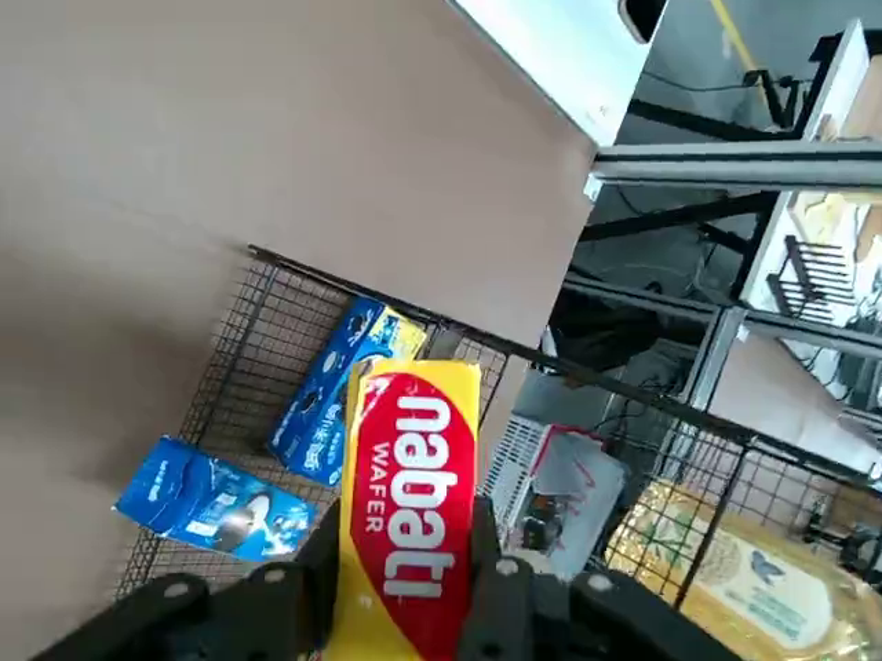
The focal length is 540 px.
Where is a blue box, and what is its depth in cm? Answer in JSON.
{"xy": [195, 499], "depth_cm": 36.5}
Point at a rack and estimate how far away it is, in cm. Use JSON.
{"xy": [290, 303], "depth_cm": 50.2}
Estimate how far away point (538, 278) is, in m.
0.713
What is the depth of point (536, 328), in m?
0.737
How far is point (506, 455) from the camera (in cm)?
167.3
